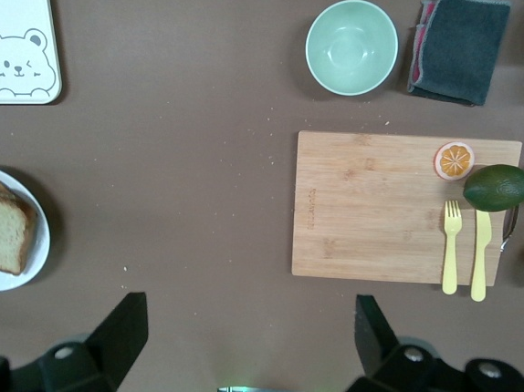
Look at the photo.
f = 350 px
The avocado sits 43.5cm from the gripper's fingertips.
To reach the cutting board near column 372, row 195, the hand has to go right.
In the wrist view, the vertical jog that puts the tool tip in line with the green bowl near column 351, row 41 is 20.6cm up.
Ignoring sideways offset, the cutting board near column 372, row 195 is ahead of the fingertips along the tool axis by 37.6cm.
